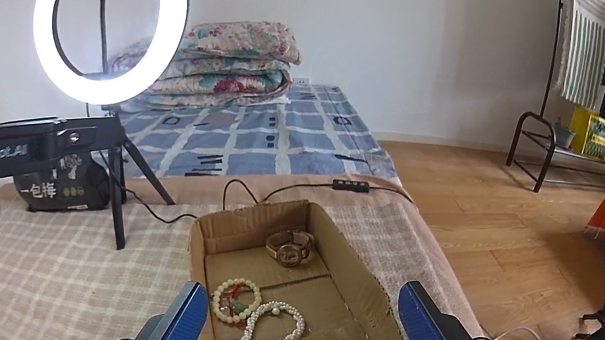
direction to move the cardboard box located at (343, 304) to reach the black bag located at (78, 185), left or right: left
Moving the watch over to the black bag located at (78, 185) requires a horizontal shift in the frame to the left.
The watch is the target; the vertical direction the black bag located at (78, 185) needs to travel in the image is down.
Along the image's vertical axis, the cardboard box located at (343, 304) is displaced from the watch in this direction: down.
